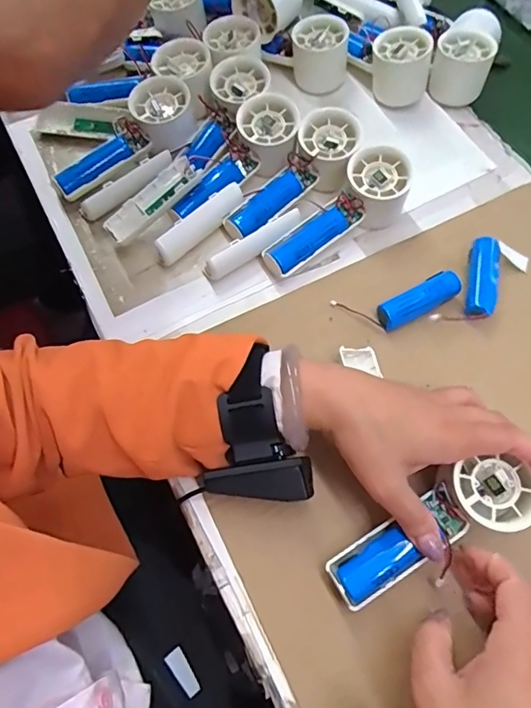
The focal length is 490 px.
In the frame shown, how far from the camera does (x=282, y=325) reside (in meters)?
0.417

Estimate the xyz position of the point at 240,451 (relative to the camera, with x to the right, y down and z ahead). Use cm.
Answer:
(-1.7, 6.5, 33.4)

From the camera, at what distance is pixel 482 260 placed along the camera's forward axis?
41.8 cm

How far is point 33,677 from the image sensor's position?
0.268 meters

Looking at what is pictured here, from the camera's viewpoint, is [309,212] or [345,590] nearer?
[345,590]

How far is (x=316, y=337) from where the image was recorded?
0.415 m

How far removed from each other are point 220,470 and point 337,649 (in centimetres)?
13.8

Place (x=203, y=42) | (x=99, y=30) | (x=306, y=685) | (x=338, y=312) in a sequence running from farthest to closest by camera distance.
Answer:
(x=203, y=42), (x=338, y=312), (x=306, y=685), (x=99, y=30)

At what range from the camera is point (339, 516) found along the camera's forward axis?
0.360 metres

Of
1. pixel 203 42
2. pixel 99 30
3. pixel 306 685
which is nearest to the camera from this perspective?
pixel 99 30

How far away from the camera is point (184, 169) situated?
439mm

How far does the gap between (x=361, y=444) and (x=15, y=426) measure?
0.217m

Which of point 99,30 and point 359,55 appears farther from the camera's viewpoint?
point 359,55

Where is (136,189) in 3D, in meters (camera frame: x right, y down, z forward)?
(-0.119, -0.151, 0.448)

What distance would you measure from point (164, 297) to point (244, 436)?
16.4 centimetres

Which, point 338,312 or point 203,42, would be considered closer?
point 338,312

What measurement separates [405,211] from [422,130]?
0.114 metres

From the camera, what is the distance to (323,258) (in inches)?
17.58

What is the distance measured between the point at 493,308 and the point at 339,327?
128 millimetres

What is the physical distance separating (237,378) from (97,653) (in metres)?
0.201

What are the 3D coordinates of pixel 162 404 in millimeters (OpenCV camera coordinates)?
(-63, 31, 307)

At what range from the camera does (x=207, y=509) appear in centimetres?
36.3

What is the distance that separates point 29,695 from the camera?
26.6cm
